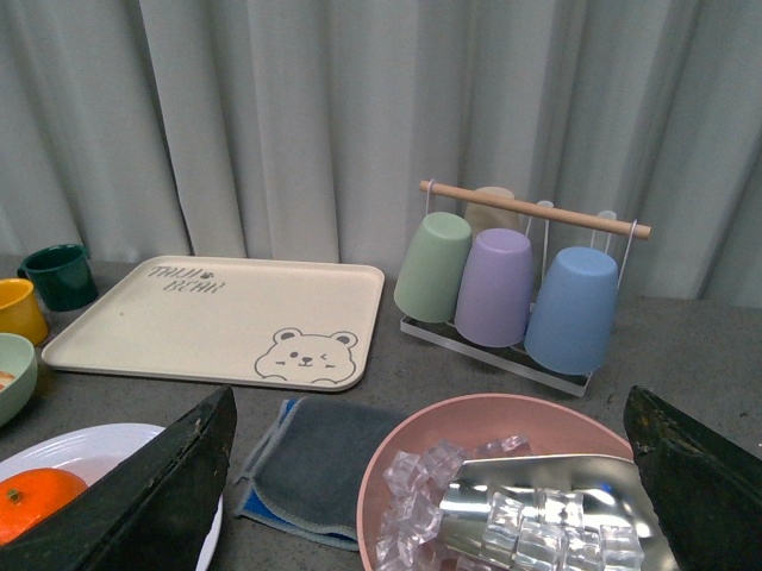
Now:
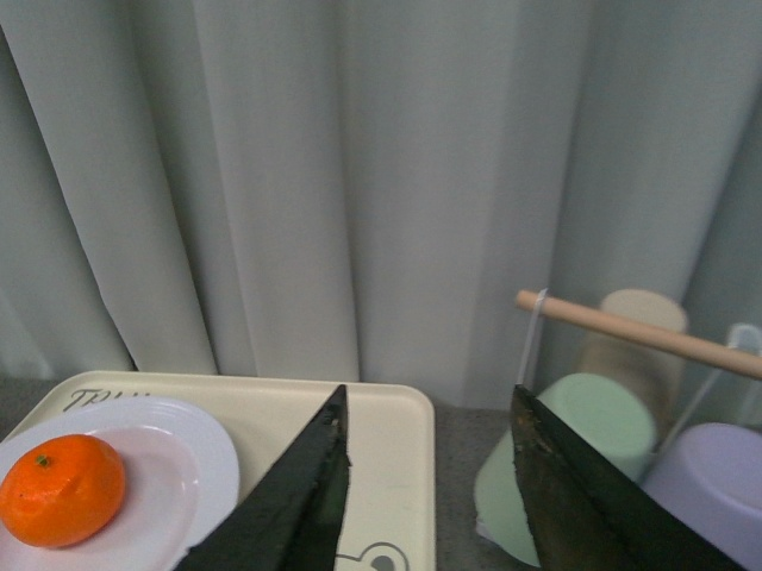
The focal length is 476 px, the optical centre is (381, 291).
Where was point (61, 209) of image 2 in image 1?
[160, 139]
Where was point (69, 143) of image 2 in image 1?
[175, 96]
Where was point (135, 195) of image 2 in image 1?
[207, 130]
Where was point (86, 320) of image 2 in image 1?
[165, 216]
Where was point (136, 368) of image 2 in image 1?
[193, 252]
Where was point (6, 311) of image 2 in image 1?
[112, 211]
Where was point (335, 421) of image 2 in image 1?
on the gripper
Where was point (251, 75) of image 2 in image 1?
[279, 60]
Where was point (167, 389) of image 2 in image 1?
[214, 265]
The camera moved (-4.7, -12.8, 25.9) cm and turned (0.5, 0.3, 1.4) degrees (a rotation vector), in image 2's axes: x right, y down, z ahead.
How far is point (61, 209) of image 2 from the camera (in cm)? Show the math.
Match in image 1: (160, 139)
Lens distortion: small
With the camera's turn undone = (160, 139) rotated by (-0.5, -0.3, -1.4) degrees = (154, 149)
Disparity in x = 154 − 61 = 93 px
Pixels from centre = 154 − 381 = -227 px
Depth = (focal length × move right − pixels from centre × move ahead) ÷ disparity = (476 × (-4.7) − (-227) × 25.9) ÷ 93 = (-2237.2 − (-5879.3)) ÷ 93 = 3642.1 ÷ 93 = 39.2 cm
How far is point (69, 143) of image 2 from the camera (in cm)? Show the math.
Match in image 1: (175, 96)
Lens distortion: small
With the camera's turn undone = (175, 96) rotated by (-0.5, -0.3, -1.4) degrees = (168, 105)
Disparity in x = 168 − 69 = 99 px
Pixels from centre = 168 − 381 = -213 px
Depth = (focal length × move right − pixels from centre × move ahead) ÷ disparity = (476 × (-4.7) − (-213) × 25.9) ÷ 99 = (-2237.2 − (-5516.7)) ÷ 99 = 3279.5 ÷ 99 = 33.1 cm
